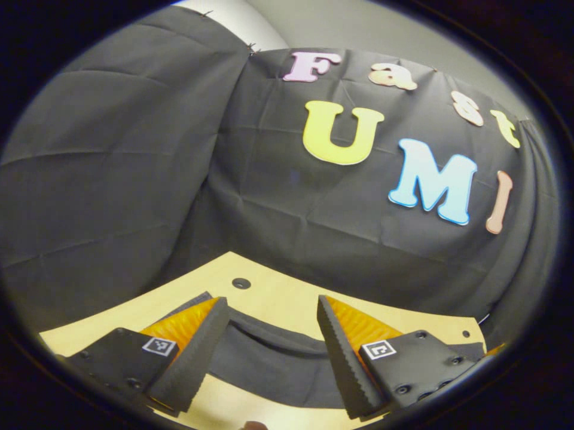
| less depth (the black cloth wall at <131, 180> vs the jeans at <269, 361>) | The jeans. |
